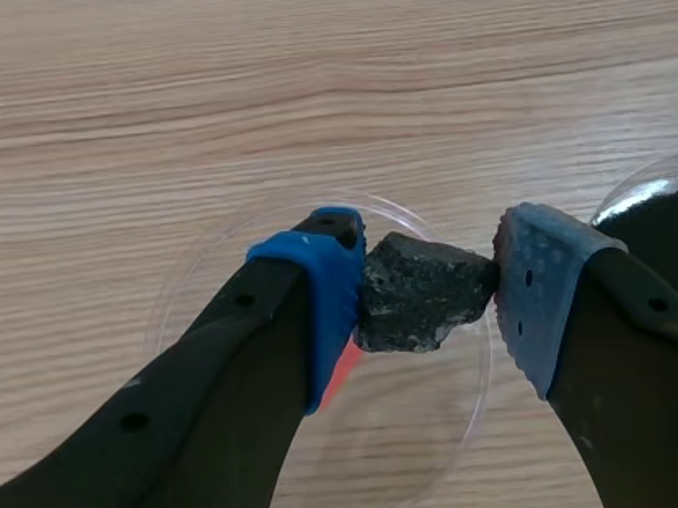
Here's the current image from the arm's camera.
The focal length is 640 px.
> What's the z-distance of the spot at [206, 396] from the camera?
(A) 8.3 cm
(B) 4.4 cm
A
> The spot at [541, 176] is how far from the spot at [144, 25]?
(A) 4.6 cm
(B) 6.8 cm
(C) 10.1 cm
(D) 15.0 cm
D
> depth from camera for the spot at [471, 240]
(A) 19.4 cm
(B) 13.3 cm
A
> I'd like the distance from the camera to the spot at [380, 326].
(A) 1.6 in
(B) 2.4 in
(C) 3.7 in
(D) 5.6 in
D
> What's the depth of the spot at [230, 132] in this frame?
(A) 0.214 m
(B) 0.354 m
A
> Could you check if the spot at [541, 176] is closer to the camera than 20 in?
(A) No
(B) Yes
B
